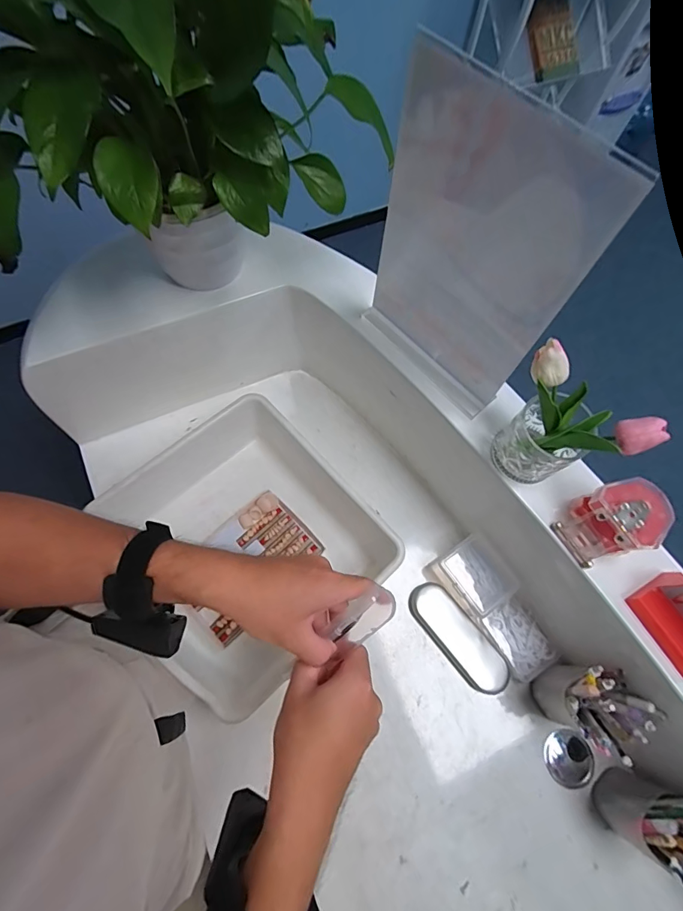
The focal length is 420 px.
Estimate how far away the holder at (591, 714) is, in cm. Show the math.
Opposite edges: (541, 673), (649, 742)
True span ≈ 16.4 cm
Apparent span = √((649 − 541)² + (742 − 673)²) = 128 px
Depth = focal length × true span ÷ apparent span = 420 × 16.4 ÷ 128 = 53.8 cm
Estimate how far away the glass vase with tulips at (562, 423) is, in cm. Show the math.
Opposite edges: (538, 348), (664, 443)
True span ≈ 17.2 cm
Apparent span = √((664 − 538)² + (443 − 348)²) = 158 px
Depth = focal length × true span ÷ apparent span = 420 × 17.2 ÷ 158 = 45.7 cm
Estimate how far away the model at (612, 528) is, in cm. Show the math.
Opposite edges: (557, 537), (671, 505)
True span ≈ 13.1 cm
Apparent span = √((671 − 557)² + (537 − 505)²) = 118 px
Depth = focal length × true span ÷ apparent span = 420 × 13.1 ÷ 118 = 46.6 cm
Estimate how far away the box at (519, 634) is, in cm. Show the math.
Opposite edges: (496, 608), (540, 674)
True span ≈ 11.7 cm
Apparent span = √((540 − 496)² + (674 − 608)²) = 79 px
Depth = focal length × true span ÷ apparent span = 420 × 11.7 ÷ 79 = 62.2 cm
